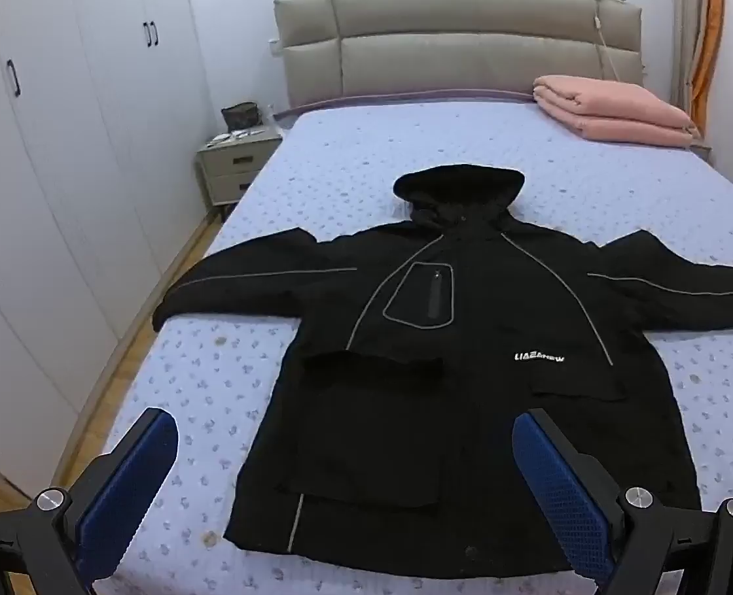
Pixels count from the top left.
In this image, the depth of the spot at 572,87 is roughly 129.8 cm.
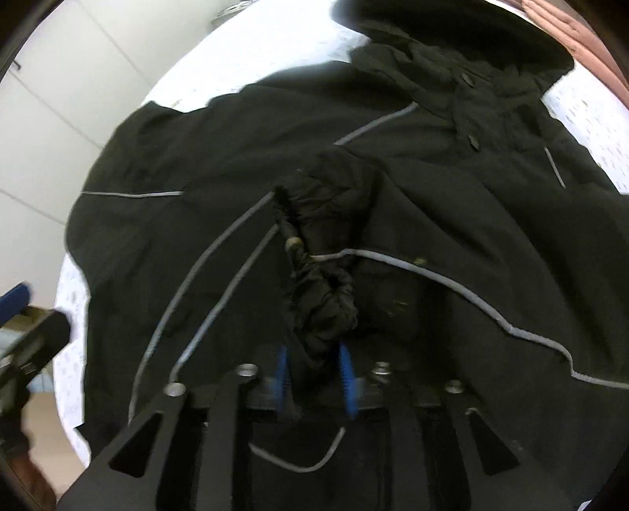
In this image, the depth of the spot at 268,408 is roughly 6.2 cm.
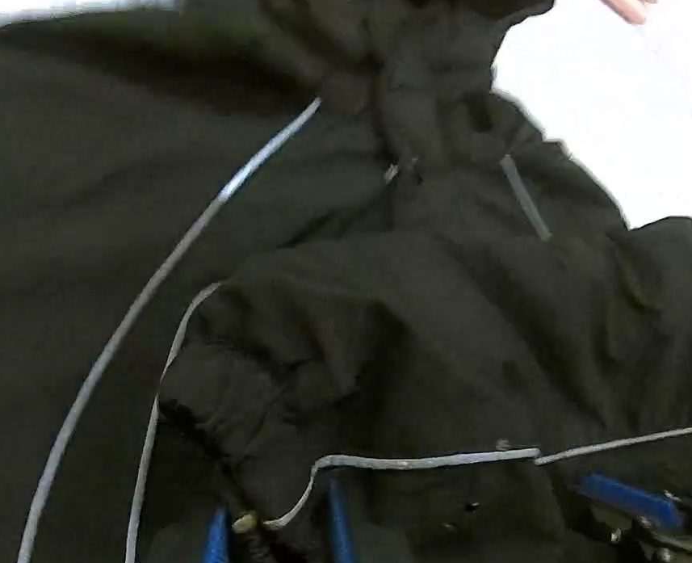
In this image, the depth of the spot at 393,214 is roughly 19.3 cm.
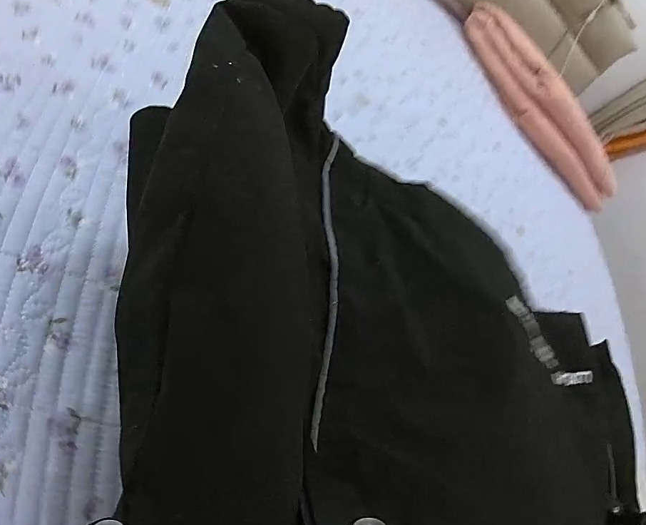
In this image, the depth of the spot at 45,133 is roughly 18.9 cm.
